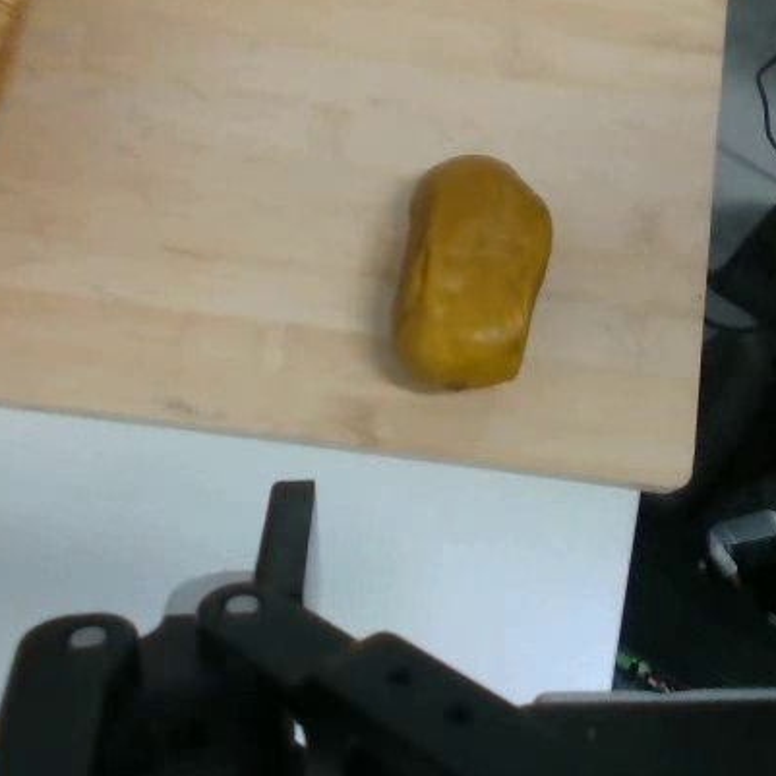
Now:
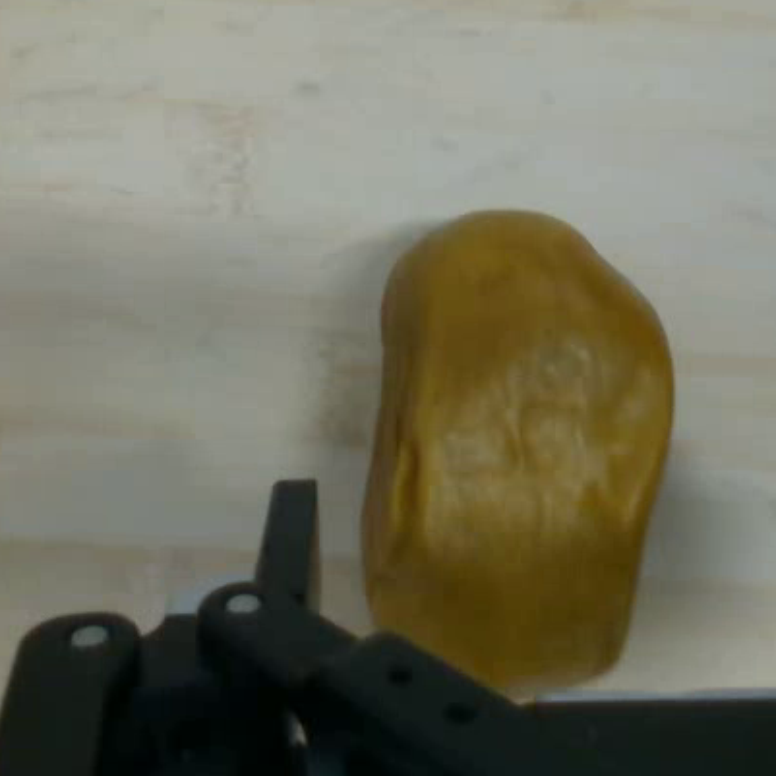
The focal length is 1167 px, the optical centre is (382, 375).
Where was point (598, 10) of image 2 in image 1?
[526, 75]
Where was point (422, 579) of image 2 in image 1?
[425, 311]
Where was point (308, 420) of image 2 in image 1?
[365, 266]
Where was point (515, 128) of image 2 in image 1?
[481, 129]
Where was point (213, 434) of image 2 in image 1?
[315, 269]
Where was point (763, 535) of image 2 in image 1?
[599, 340]
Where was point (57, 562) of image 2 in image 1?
[229, 326]
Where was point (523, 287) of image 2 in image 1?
[480, 182]
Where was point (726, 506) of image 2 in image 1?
[580, 324]
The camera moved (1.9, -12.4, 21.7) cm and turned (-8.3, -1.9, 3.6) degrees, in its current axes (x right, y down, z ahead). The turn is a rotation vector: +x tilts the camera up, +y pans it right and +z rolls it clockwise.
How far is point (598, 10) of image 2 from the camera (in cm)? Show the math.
In image 1: (526, 75)
Lens distortion: small
With the camera's turn undone = (526, 75) rotated by (8.3, 1.9, -3.6) degrees = (548, -126)
Parallax in y = -126 - 10 = -136 px
Pixels from centre = -126 - 375 = -501 px
Depth = (focal length · move down - pixels from centre · move ahead) / parallax = (1167 · (-12.4) - (-501) · 21.7) / (-136) = (-14470.8 - (-10871.7)) / (-136) = -3599.1 / (-136) = 26.5 cm
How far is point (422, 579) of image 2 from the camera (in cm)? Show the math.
In image 1: (425, 311)
Lens distortion: small
With the camera's turn undone = (425, 311) rotated by (8.3, 1.9, -3.6) degrees = (455, 135)
Parallax in y = 135 - 579 = -444 px
Pixels from centre = 135 - 375 = -240 px
Depth = (focal length · move down - pixels from centre · move ahead) / parallax = (1167 · (-12.4) - (-240) · 21.7) / (-444) = (-14470.8 - (-5208)) / (-444) = -9262.8 / (-444) = 20.9 cm
